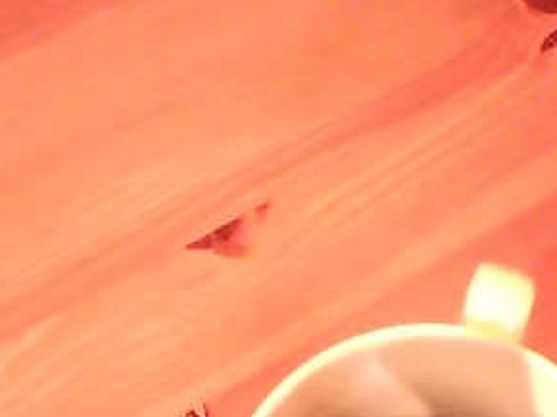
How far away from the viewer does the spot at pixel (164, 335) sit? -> I'd estimate 25.8 centimetres.
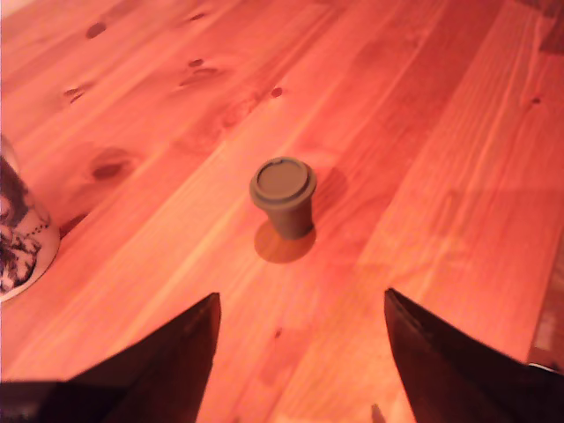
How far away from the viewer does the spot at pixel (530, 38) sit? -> I'd estimate 31.5 centimetres.
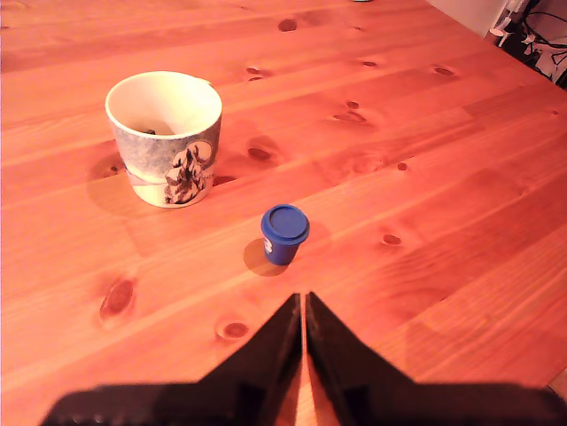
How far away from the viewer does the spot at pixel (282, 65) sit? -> I'd estimate 51.2 centimetres.
